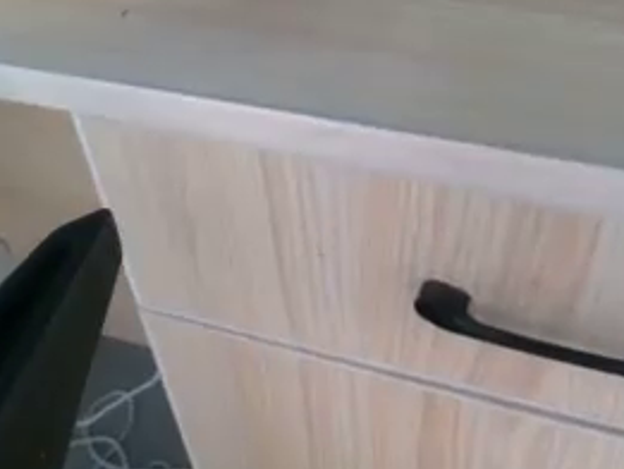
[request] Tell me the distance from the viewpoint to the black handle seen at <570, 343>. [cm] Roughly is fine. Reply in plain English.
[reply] In camera coordinates, the black handle seen at <570, 343> has a depth of 24cm.
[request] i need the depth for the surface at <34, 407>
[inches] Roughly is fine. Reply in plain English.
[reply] In camera coordinates, the surface at <34, 407> has a depth of 4in.
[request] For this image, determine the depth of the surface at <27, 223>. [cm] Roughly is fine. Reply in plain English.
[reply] The range from the camera to the surface at <27, 223> is 123cm.
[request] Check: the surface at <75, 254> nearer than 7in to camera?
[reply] Yes.
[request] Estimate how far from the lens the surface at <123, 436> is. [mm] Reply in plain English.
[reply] The camera is separated from the surface at <123, 436> by 1182mm.
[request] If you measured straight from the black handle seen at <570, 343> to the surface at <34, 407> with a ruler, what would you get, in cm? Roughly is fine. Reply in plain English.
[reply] In the real scene, the black handle seen at <570, 343> and the surface at <34, 407> are separated by 19cm, point to point.
